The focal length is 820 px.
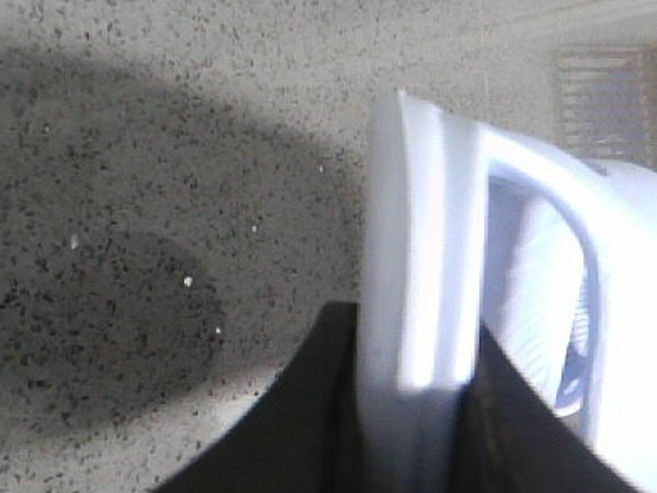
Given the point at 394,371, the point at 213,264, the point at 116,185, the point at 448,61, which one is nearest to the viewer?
the point at 394,371

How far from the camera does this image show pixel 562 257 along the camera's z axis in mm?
167

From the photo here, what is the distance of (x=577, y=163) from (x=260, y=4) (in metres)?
0.223

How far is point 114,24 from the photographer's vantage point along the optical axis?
0.878 ft

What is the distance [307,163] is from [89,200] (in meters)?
0.113

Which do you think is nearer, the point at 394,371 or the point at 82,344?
the point at 394,371

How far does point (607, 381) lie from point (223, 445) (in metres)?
0.088

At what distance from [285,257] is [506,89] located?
277 mm

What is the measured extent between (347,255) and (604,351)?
0.226 meters

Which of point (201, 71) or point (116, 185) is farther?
point (201, 71)

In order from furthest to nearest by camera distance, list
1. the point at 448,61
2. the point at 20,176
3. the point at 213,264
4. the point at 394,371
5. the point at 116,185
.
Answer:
the point at 448,61, the point at 213,264, the point at 116,185, the point at 20,176, the point at 394,371

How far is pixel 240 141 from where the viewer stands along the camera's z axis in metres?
0.313

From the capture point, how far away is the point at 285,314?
1.071 feet

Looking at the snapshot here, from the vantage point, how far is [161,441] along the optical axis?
10.62 inches

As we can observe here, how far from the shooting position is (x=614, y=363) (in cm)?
14.4

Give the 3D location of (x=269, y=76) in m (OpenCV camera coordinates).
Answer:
(-0.024, -0.068, 0.330)

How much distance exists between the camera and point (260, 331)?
0.314 metres

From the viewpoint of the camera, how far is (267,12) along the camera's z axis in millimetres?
332

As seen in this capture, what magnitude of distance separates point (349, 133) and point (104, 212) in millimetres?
146

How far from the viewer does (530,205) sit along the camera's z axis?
16.2 centimetres

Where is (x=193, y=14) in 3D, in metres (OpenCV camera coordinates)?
(-0.049, -0.084, 0.298)

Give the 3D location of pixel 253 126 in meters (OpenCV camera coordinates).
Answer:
(-0.029, -0.046, 0.320)

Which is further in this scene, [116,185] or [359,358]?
[116,185]
